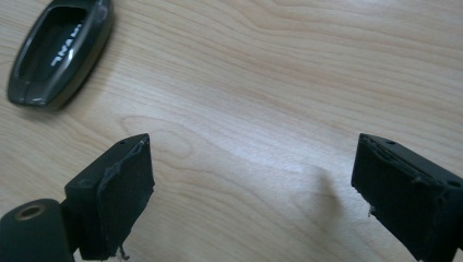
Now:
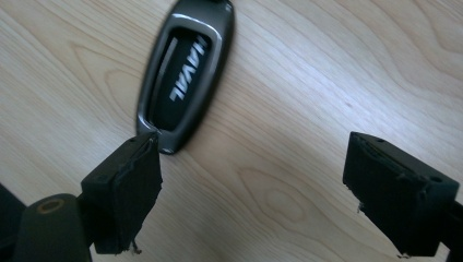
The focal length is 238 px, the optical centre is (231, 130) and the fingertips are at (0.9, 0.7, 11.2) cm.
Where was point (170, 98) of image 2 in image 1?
[52, 65]
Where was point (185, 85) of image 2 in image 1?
[64, 51]
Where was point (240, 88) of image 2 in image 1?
[121, 55]
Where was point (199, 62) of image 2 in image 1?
[76, 34]
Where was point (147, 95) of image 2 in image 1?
[24, 59]
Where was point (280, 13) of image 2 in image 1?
[153, 4]
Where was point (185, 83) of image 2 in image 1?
[64, 50]
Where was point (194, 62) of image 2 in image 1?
[74, 35]
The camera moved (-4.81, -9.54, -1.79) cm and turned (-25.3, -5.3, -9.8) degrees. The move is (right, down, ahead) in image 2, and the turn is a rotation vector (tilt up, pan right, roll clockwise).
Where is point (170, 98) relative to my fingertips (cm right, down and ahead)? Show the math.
In image 1: (52, 65)
Lens distortion: small
With the camera's turn undone = (52, 65) rotated by (25.3, 5.3, 9.8) degrees = (65, -102)
Shift in y = -102 - 98 = -200 px
Pixels from centre = -102 - 130 = -232 px
Depth = (focal length * move down - pixels from centre * move ahead) / shift = (238 * (-9.54) - (-232) * (-1.79)) / (-200) = (-2270.52 - 415.28) / (-200) = -2685.8 / (-200) = 13.4 cm
Right of the camera = (x - centre x) * depth / focal length = (170 - 231) * 13.4 / 238 = -3.4 cm
Down from the camera = (y - centre y) * depth / focal length = (98 - 130) * 13.4 / 238 = -1.8 cm
From the fingertips = (right, down, depth) - fingertips = (-3.4, -1.8, 13.4) - (0.9, 0.7, 11.2) = (-4.3, -2.5, 2.2) cm
Between the fingers? no
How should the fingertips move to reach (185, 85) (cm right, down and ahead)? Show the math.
In image 1: (64, 51)
Lens distortion: small
With the camera's turn undone = (64, 51) rotated by (25.3, 5.3, 9.8) degrees = (77, -123)
Shift in y = -123 - 85 = -208 px
Pixels from centre = -123 - 130 = -253 px
Depth = (focal length * move down - pixels from centre * move ahead) / shift = (238 * (-9.54) - (-253) * (-1.79)) / (-208) = (-2270.52 - 452.87) / (-208) = -2723.39 / (-208) = 13.1 cm
Right of the camera = (x - centre x) * depth / focal length = (185 - 231) * 13.1 / 238 = -2.5 cm
Down from the camera = (y - centre y) * depth / focal length = (85 - 130) * 13.1 / 238 = -2.5 cm
From the fingertips = (right, down, depth) - fingertips = (-2.5, -2.5, 13.1) - (0.9, 0.7, 11.2) = (-3.4, -3.2, 1.9) cm
Between the fingers? no
